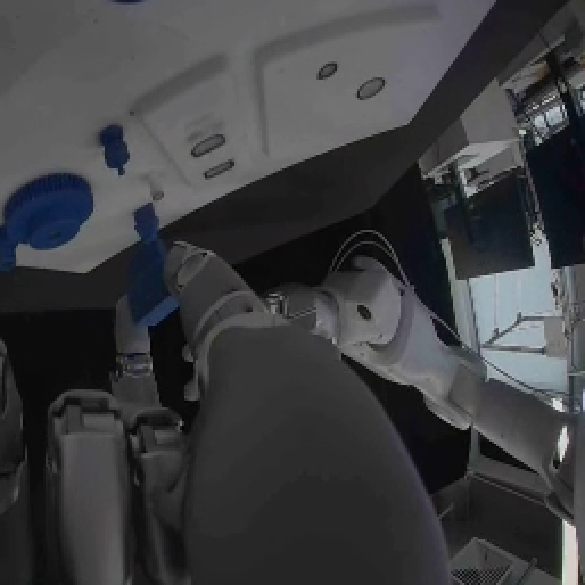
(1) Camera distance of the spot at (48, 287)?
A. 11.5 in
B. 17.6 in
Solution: A
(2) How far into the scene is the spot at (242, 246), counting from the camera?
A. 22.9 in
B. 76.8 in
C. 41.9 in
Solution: A
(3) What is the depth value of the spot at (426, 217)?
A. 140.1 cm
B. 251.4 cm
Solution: A
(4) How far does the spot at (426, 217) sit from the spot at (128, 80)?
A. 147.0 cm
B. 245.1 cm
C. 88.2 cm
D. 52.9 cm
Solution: A
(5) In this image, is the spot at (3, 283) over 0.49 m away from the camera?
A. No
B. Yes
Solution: A
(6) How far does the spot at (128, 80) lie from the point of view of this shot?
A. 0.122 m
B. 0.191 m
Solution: A
